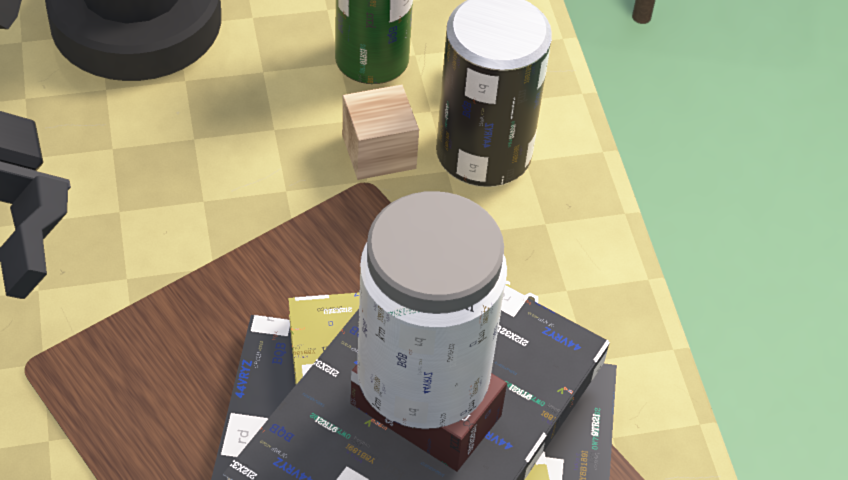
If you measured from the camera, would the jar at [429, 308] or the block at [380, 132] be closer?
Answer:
The jar
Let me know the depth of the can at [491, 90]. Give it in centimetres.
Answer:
Roughly 97.0 centimetres
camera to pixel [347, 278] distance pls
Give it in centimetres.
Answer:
Roughly 99.6 centimetres
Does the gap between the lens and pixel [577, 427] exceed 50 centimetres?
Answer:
Yes
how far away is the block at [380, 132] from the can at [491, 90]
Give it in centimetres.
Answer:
Roughly 9.0 centimetres
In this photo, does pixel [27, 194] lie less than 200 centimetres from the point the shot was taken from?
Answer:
Yes
